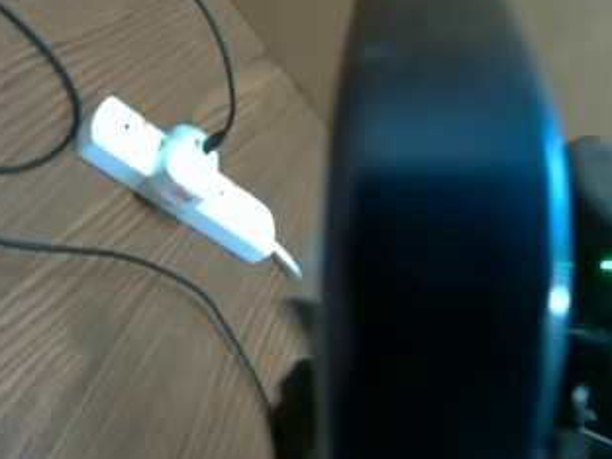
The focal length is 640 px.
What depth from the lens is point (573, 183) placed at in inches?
8.41

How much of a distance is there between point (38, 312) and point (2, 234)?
5.8 centimetres

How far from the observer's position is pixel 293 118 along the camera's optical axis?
0.846 meters

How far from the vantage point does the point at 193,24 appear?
759 mm

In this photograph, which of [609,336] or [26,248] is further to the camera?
[26,248]

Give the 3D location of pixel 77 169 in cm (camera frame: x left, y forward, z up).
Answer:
(17.9, 52.2, 4.7)

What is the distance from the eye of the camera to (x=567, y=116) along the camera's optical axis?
815 mm

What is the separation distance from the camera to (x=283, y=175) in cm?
76.2

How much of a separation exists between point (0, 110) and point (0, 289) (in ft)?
0.473

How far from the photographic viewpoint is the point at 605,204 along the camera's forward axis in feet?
0.681

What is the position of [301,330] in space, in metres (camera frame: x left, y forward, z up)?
(0.003, 0.653, -0.103)

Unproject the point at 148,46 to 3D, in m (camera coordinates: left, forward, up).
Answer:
(0.159, 0.670, 0.187)

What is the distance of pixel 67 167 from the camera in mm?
514

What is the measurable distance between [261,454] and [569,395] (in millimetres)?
328

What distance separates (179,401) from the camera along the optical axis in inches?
19.46

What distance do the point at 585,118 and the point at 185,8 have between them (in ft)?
1.708

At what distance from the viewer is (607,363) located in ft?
0.852

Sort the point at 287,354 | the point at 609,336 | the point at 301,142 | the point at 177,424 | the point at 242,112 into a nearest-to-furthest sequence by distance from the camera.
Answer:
the point at 609,336, the point at 177,424, the point at 287,354, the point at 242,112, the point at 301,142

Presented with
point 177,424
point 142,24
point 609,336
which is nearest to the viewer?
point 609,336

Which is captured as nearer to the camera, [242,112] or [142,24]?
[142,24]

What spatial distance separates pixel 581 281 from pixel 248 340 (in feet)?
1.313

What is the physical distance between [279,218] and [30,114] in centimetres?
28.3

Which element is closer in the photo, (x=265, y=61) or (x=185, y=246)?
(x=185, y=246)
